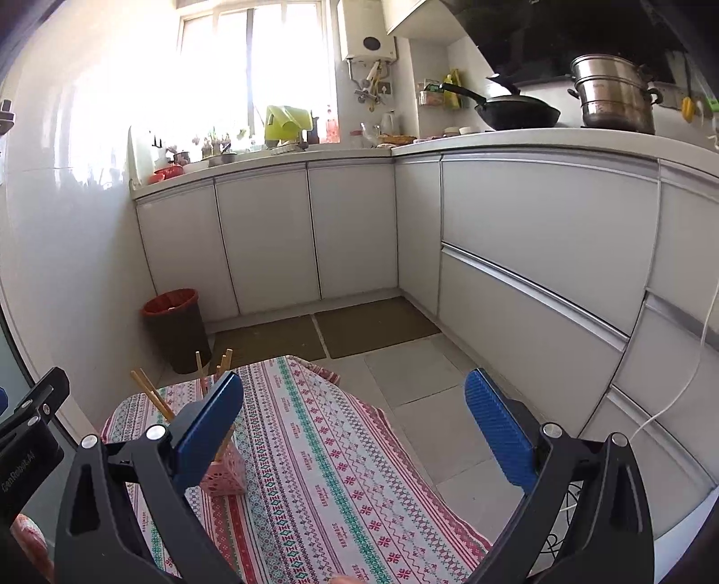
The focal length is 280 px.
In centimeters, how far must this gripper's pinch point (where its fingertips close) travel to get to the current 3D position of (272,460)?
37.0

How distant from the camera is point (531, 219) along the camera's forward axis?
0.54 metres

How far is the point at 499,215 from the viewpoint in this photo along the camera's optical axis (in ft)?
2.11

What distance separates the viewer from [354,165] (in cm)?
111.9

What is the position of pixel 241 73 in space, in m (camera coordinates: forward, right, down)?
(1.242, -0.734, -1.450)

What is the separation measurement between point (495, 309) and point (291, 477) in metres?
0.68

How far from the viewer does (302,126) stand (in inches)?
49.16

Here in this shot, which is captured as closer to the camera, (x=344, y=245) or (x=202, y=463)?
(x=202, y=463)

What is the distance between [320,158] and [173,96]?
1259mm

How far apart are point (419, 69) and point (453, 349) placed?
5.046 feet

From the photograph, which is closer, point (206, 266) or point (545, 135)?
point (545, 135)

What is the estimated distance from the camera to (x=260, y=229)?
1114mm

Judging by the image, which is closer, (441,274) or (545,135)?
(545,135)

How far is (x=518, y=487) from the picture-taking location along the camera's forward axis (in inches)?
18.55

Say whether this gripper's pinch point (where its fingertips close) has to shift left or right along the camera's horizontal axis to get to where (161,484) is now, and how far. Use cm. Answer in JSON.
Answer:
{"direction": "left", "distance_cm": 4.8}

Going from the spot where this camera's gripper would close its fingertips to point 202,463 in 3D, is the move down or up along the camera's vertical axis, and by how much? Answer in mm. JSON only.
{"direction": "down", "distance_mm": 19}

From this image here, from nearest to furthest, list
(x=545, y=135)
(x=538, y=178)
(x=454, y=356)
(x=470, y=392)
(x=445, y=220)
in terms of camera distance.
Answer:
1. (x=470, y=392)
2. (x=545, y=135)
3. (x=538, y=178)
4. (x=445, y=220)
5. (x=454, y=356)

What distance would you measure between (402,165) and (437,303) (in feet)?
2.00

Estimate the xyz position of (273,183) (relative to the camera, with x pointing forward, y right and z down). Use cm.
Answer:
(105.1, -33.8, -47.5)

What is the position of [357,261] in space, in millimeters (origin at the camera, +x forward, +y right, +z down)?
(1307, 15, -170)

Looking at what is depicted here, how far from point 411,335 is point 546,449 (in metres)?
1.12

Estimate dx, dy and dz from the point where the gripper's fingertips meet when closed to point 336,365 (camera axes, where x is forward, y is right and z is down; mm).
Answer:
(881, -68, 217)

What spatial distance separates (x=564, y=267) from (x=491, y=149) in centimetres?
35.8

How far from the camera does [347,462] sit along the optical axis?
0.38 meters

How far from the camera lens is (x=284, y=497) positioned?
0.32 m

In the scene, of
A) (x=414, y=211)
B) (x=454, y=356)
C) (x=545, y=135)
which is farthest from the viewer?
(x=414, y=211)

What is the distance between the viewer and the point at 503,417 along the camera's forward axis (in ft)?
0.25
